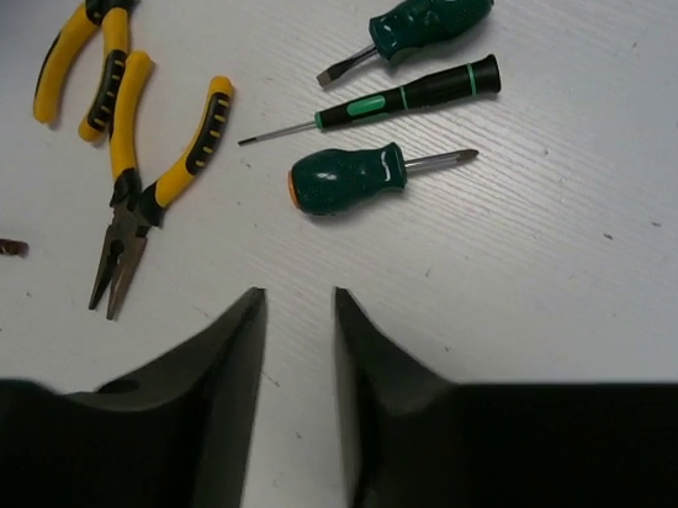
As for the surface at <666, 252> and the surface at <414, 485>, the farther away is the surface at <666, 252>.
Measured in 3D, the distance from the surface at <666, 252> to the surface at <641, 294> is 23 millimetres.
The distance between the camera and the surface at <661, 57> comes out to 238 millimetres.
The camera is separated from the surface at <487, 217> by 256 millimetres.
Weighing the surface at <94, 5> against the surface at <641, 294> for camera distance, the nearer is the surface at <641, 294>.
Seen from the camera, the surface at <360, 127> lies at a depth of 269 millimetres.
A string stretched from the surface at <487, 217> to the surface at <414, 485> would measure 225 millimetres.
